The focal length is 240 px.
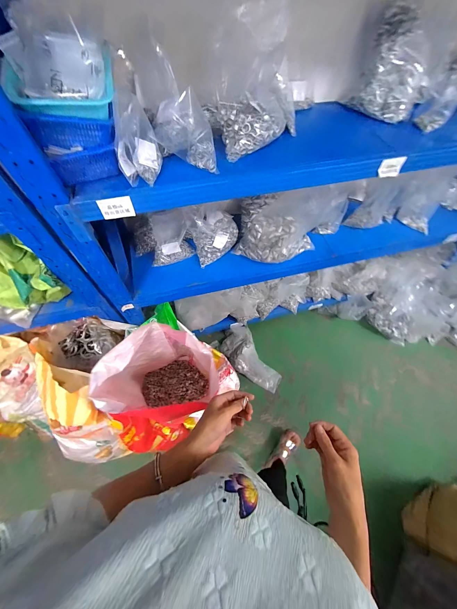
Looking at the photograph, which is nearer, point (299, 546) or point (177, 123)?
point (299, 546)

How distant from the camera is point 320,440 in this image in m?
0.374

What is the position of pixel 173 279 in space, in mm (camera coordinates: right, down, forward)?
(-241, -110, 1040)

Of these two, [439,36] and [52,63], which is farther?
[439,36]

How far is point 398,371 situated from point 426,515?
72.7 cm

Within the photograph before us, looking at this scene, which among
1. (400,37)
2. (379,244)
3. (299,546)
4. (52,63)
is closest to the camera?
(299,546)

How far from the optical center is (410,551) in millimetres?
1006

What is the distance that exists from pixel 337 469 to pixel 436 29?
1283mm

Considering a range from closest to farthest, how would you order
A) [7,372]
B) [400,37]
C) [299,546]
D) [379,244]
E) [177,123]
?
[299,546] → [177,123] → [400,37] → [7,372] → [379,244]

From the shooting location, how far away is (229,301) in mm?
1217

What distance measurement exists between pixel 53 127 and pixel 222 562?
2.404 feet

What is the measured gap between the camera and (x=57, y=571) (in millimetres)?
165

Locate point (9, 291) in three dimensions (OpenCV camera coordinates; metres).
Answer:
(-0.749, -0.043, 0.811)

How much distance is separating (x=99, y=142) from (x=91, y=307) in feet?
2.010

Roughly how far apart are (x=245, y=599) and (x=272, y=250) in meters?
0.936

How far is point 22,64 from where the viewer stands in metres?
0.431

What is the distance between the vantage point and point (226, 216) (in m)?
1.024

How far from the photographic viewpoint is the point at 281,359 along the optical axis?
1566mm

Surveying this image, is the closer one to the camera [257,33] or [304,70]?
[257,33]

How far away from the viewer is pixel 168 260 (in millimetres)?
1038

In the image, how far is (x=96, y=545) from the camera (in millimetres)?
184

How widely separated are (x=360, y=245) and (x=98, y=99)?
1.232 m

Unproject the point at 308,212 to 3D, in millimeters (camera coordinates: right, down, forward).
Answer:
(334, -383, 985)
